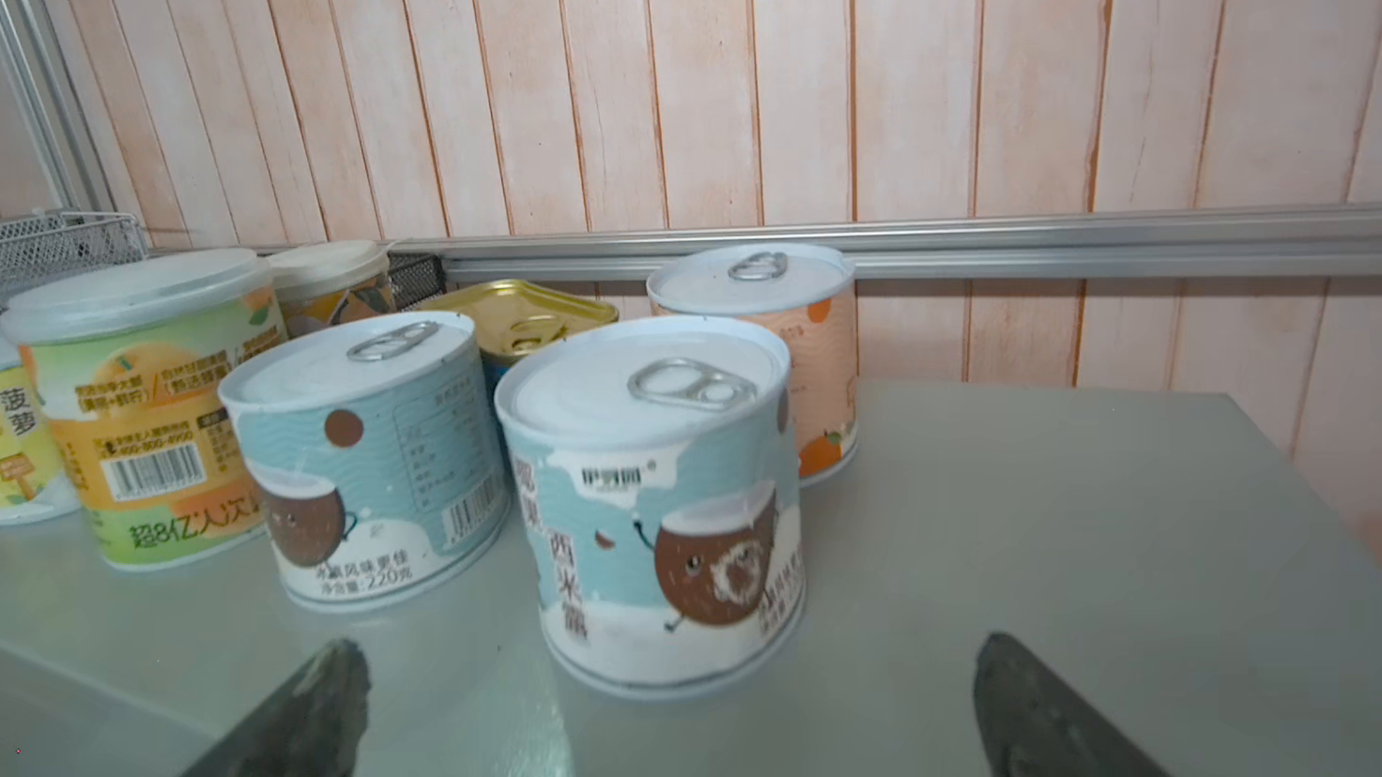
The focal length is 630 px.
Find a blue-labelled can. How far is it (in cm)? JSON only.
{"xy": [360, 406], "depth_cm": 17.1}
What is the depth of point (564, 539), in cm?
14.1
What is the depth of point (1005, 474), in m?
0.209
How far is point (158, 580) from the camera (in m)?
0.209
